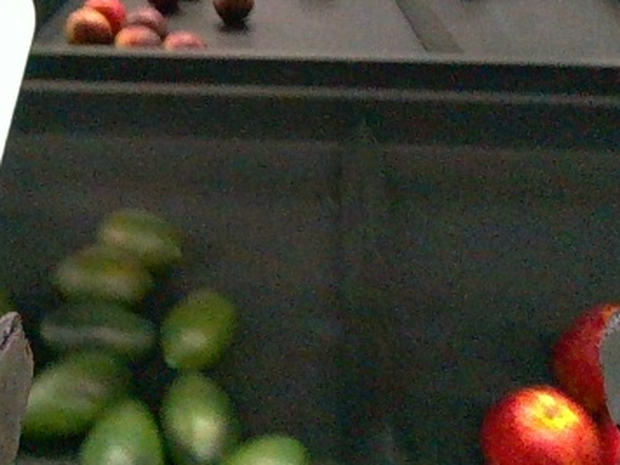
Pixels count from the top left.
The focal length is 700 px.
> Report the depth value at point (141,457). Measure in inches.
19.4 in
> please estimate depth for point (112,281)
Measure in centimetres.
55.1 cm
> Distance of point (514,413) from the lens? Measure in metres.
0.533 m
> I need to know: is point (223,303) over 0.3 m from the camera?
yes
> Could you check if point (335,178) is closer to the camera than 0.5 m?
no
